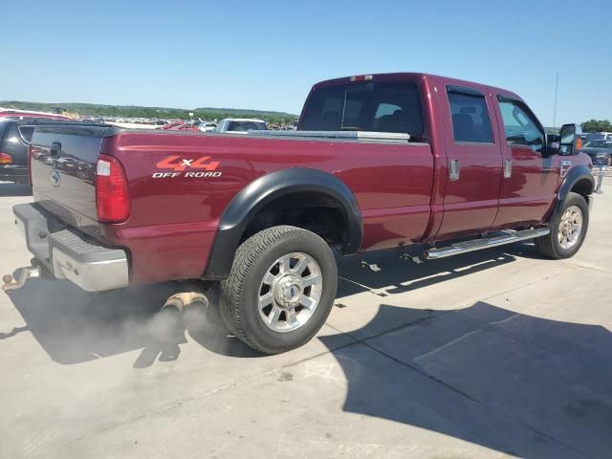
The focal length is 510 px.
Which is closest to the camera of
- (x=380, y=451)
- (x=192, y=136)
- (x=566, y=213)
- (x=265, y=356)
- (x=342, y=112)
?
(x=380, y=451)

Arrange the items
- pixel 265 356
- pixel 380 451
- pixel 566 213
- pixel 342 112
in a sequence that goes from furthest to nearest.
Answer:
1. pixel 566 213
2. pixel 342 112
3. pixel 265 356
4. pixel 380 451

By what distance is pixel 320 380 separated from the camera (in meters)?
3.23

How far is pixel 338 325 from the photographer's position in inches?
162

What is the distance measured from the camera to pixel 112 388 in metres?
3.07

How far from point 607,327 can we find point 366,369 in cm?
226

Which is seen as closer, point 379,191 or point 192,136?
point 192,136

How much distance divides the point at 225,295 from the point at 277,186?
2.59 ft

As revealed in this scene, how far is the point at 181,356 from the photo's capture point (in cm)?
354

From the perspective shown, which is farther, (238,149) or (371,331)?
(371,331)

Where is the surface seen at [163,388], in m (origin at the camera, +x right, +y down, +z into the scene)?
(-0.86, 0.97, 3.08)

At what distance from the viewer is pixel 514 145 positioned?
528cm

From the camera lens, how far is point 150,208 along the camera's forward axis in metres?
2.90

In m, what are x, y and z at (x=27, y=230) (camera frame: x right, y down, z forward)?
(-2.01, 0.01, 3.67)

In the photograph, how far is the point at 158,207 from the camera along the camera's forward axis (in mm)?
2922

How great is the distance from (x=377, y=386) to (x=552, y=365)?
1.31 m

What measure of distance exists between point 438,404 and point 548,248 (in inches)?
162

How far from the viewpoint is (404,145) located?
4160 millimetres

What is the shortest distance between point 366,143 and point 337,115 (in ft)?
5.35

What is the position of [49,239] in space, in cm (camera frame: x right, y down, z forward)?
(-167, 7, 330)

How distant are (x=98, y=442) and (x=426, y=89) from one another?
368cm

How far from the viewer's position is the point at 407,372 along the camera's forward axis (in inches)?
132

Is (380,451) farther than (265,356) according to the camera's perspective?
No
